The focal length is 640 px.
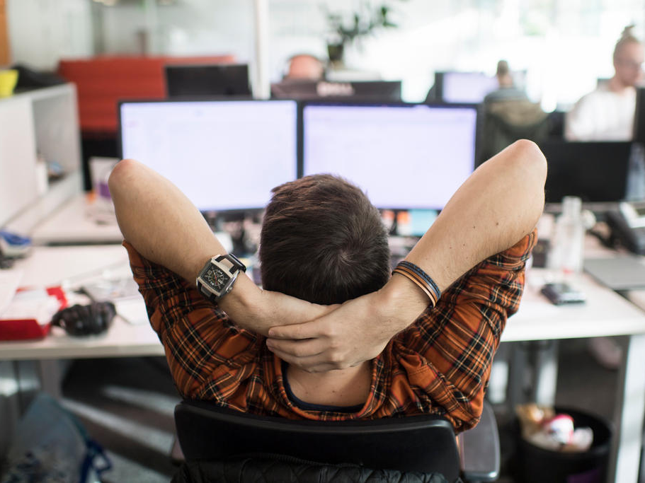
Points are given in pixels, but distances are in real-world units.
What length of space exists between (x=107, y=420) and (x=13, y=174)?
973 millimetres

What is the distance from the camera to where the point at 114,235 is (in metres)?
2.19

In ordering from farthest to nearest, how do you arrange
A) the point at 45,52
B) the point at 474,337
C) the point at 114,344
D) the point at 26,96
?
the point at 45,52 > the point at 26,96 > the point at 114,344 > the point at 474,337

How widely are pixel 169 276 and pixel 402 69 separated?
7736mm

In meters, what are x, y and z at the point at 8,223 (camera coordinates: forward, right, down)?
(2.09, -1.02, -0.06)

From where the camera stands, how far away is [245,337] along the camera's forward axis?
963 millimetres

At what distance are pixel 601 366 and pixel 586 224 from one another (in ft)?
3.53

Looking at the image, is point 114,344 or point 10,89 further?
point 10,89

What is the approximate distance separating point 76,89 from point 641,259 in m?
4.19

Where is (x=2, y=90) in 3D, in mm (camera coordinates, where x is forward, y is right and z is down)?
(2182, -1086, -514)

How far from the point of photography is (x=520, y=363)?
2237 mm

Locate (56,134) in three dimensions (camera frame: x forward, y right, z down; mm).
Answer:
(2963, -1224, -493)

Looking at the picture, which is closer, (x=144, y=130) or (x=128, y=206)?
(x=128, y=206)

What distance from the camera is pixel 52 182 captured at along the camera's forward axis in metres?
2.72

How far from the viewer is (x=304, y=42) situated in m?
7.93

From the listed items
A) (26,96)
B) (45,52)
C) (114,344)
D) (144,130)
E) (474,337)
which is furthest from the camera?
(45,52)

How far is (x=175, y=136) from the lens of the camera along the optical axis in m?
1.92

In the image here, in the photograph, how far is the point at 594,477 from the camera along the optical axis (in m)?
1.81

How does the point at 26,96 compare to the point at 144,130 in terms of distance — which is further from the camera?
the point at 26,96

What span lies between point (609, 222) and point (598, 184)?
8.4 inches

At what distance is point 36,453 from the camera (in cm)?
182

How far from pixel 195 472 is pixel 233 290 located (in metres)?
0.25
